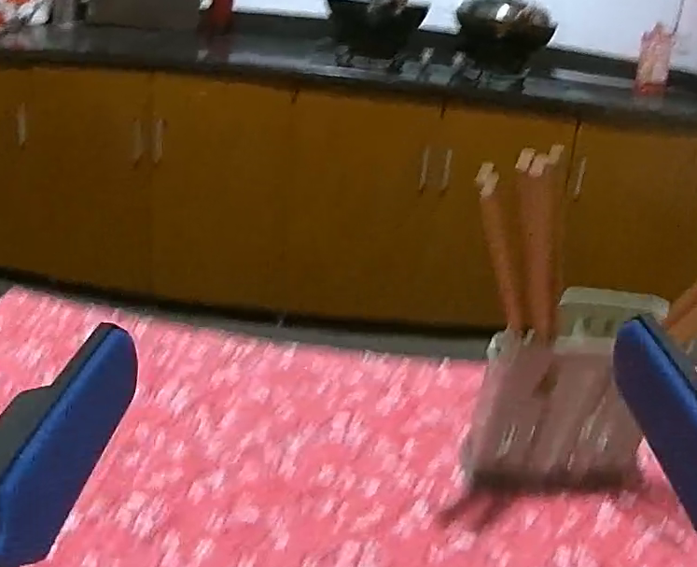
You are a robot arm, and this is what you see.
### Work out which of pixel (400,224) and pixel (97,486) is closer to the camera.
pixel (97,486)

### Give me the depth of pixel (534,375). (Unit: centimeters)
35.3

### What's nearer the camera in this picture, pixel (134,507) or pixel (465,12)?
pixel (134,507)

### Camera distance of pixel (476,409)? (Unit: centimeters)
42.1

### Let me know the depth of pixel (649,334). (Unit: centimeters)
10.6

